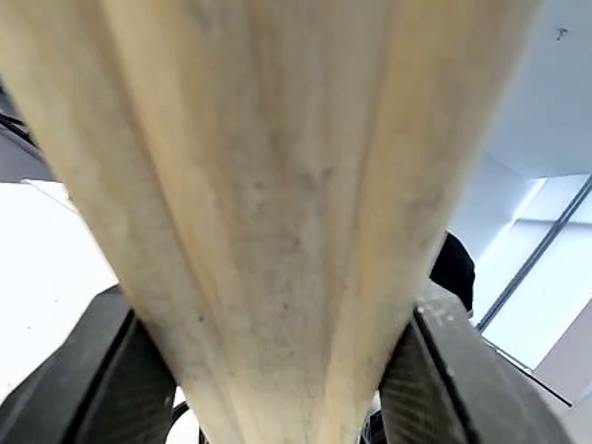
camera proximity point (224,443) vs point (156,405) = point (156,405)
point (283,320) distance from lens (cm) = 6
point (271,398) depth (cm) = 8
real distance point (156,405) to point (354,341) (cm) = 4
